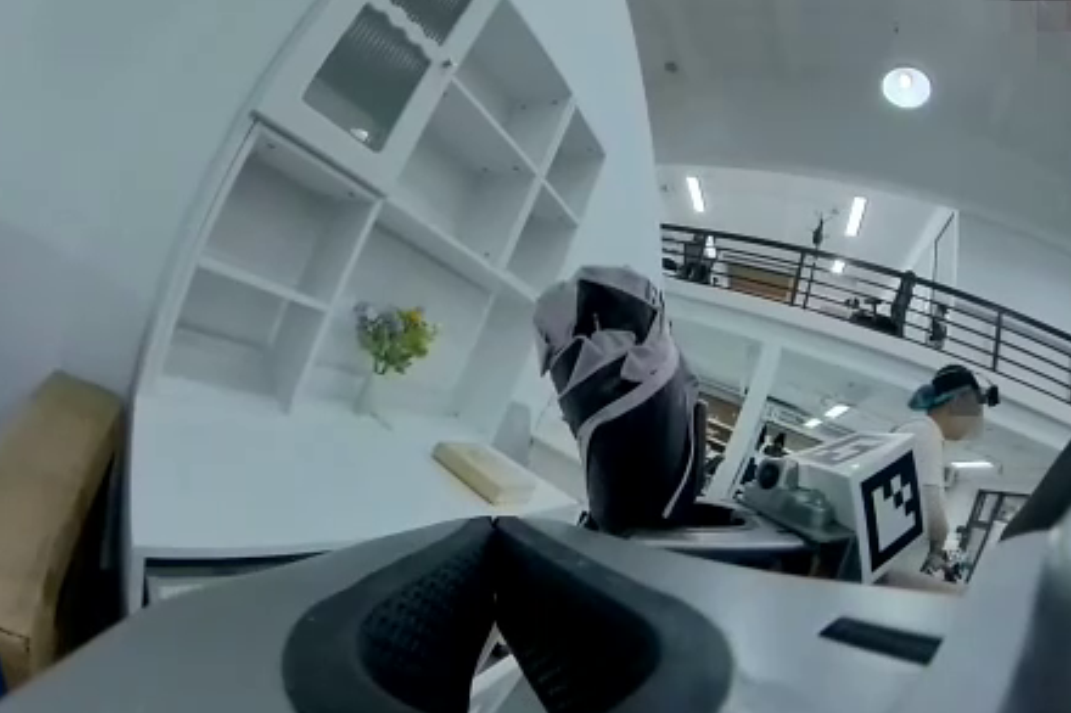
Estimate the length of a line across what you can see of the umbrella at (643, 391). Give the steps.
True span ≈ 7.6 cm
Endpoints: (562, 417), (692, 376)
Span in the image = √((692 − 562)² + (417 − 376)²) = 136 px
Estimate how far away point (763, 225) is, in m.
4.930
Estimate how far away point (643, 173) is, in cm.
218.2
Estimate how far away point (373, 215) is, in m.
0.742
